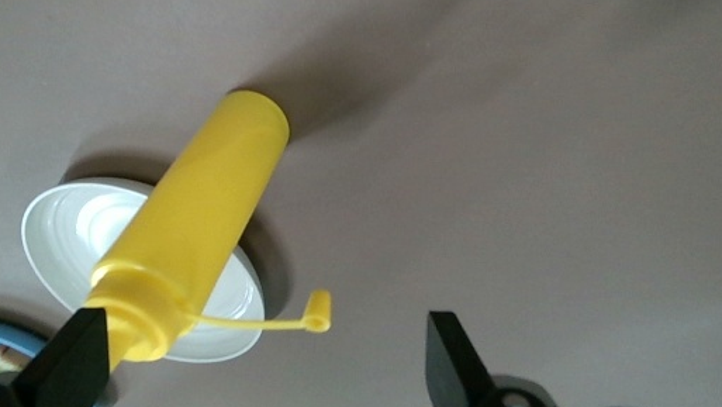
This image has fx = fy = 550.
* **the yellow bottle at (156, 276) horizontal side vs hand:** left
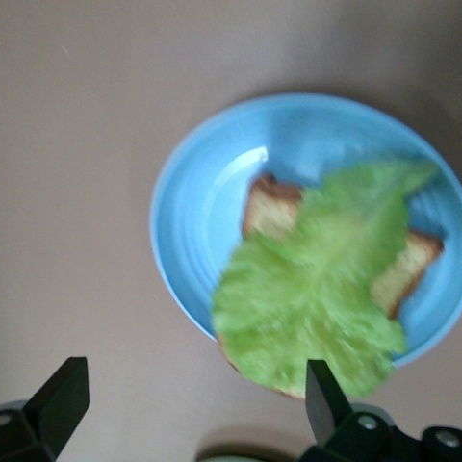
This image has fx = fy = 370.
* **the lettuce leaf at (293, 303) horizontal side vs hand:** right
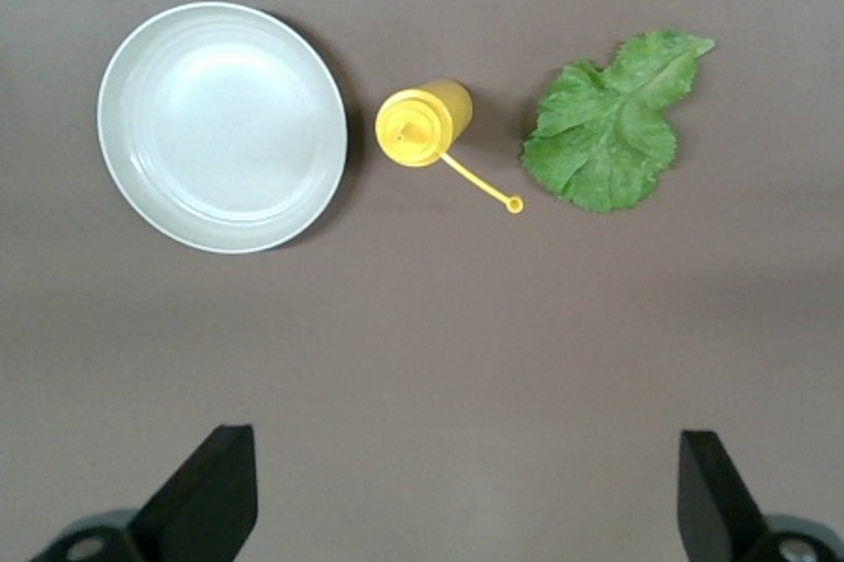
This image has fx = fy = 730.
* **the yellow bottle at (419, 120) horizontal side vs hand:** left
